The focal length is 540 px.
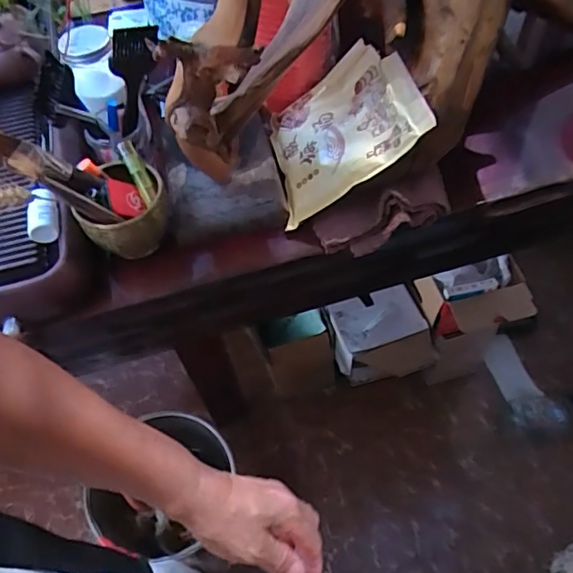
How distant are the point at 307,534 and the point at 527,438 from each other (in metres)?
0.931

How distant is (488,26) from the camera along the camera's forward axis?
1.568 ft

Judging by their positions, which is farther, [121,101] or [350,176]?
[121,101]

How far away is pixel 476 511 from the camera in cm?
108.8

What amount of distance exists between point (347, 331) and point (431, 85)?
1.947ft

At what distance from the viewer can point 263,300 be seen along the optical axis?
560 millimetres

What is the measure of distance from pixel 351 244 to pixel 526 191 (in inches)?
7.94

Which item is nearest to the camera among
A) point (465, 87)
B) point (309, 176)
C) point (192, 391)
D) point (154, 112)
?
point (465, 87)

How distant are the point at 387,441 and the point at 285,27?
0.944 metres

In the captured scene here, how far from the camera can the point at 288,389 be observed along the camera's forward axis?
1.175 m

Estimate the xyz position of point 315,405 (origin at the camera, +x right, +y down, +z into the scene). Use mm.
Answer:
(66, 273, 1239)

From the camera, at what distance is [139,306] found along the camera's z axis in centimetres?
52.9

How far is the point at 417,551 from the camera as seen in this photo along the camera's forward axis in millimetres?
1041

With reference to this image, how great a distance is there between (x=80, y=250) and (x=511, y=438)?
3.350 ft

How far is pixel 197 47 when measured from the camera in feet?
1.214

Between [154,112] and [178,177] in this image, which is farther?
[154,112]

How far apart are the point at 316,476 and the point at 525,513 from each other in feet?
1.412

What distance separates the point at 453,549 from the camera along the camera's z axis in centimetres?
104.5

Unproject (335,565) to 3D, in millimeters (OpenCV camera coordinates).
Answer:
(93, 532, 1027)

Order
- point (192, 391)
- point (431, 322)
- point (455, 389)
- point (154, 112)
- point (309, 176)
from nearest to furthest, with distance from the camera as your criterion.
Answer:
point (309, 176)
point (154, 112)
point (431, 322)
point (455, 389)
point (192, 391)

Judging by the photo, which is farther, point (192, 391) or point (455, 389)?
point (192, 391)

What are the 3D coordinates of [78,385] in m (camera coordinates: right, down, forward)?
(-0.136, 0.065, 0.354)

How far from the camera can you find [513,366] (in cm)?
123.3
